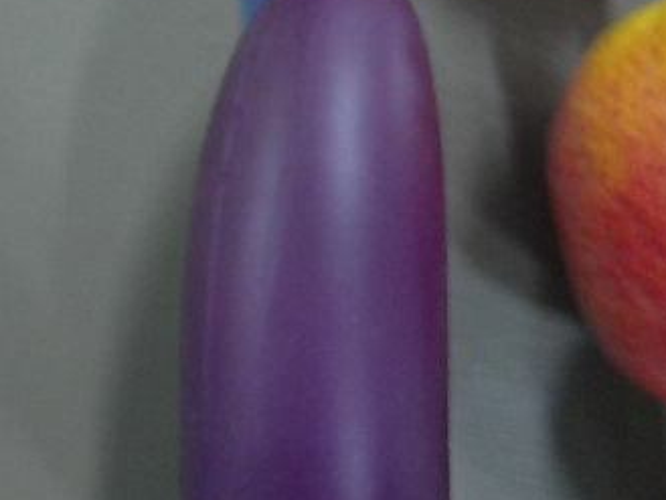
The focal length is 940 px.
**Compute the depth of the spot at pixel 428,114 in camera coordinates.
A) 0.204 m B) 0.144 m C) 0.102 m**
B) 0.144 m

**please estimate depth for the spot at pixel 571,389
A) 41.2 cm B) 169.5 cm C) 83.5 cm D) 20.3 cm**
D) 20.3 cm

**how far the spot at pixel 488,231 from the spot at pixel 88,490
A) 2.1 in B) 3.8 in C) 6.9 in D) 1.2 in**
B) 3.8 in

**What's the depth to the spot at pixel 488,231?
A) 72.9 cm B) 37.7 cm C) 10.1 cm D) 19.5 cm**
D) 19.5 cm

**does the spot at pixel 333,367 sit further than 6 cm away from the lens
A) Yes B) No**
A) Yes

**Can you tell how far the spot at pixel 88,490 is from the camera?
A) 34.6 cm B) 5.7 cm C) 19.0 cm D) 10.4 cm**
C) 19.0 cm

